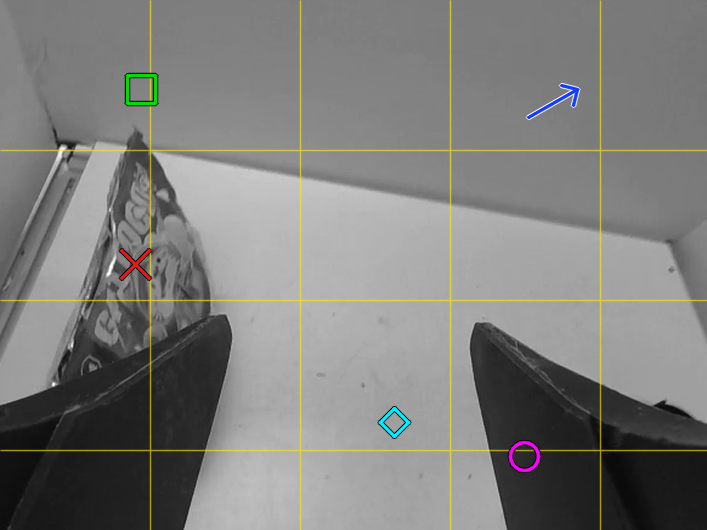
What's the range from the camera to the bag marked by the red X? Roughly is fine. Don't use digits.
Four hundred one millimetres
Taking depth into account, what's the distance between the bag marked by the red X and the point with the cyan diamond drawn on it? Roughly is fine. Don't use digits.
Four hundred one millimetres
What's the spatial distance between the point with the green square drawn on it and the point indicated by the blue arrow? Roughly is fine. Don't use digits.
Six hundred thirty-five millimetres
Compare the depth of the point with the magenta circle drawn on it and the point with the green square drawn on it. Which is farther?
The point with the green square drawn on it
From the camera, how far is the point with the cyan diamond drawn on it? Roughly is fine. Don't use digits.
Six hundred forty-four millimetres
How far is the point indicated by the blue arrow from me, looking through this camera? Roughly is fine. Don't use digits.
Six hundred eighty-seven millimetres
